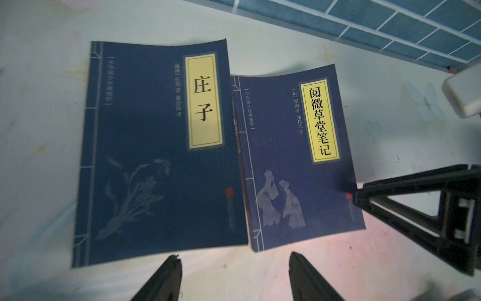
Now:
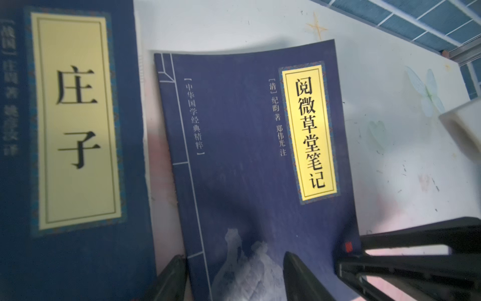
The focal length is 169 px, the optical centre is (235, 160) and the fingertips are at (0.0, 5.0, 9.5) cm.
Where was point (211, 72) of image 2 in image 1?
[259, 85]
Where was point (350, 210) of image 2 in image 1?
[350, 171]
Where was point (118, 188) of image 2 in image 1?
[221, 129]
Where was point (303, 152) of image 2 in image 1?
[314, 132]
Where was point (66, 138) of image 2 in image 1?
[198, 107]
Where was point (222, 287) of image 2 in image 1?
[262, 198]
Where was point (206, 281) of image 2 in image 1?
[254, 193]
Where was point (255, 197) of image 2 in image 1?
[282, 154]
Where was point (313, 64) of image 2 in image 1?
[321, 79]
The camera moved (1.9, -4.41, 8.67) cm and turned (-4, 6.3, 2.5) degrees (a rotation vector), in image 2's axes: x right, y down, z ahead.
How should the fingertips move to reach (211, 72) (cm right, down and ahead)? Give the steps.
In image 1: (259, 85)
Lens distortion: small
With the camera's turn undone = (259, 85) rotated by (4, -6.3, -2.5) degrees = (237, 71)
Disparity in x = 237 - 211 = 26 px
Pixels from centre = 237 - 235 = 2 px
Depth = (focal length · move right - pixels from centre · move ahead) / disparity = (169 · 1.9 - 2 · 8.67) / 26 = (321.1 - 17.34) / 26 = 303.76 / 26 = 11.7 cm
Right of the camera ≈ -1.7 cm
Down from the camera ≈ -5.7 cm
Offset = (right, down, depth) - fingertips = (-1.7, -5.7, 11.7) - (0.0, 5.0, 9.5) = (-1.7, -10.7, 2.2) cm
Between the fingers? no
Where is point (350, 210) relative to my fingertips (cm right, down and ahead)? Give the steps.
In image 1: (350, 171)
Lens distortion: small
With the camera's turn undone = (350, 171) rotated by (4, -6.3, -2.5) degrees = (325, 155)
Disparity in y = 155 - 210 = -55 px
Pixels from centre = 155 - 160 = -5 px
Depth = (focal length · move down - pixels from centre · move ahead) / disparity = (169 · (-4.41) - (-5) · 8.67) / (-55) = (-745.29 - (-43.35)) / (-55) = -701.94 / (-55) = 12.8 cm
Right of the camera ≈ 8.8 cm
Down from the camera ≈ 3.5 cm
Offset = (right, down, depth) - fingertips = (8.8, 3.5, 12.8) - (0.0, 5.0, 9.5) = (8.8, -1.5, 3.3) cm
Between the fingers? no
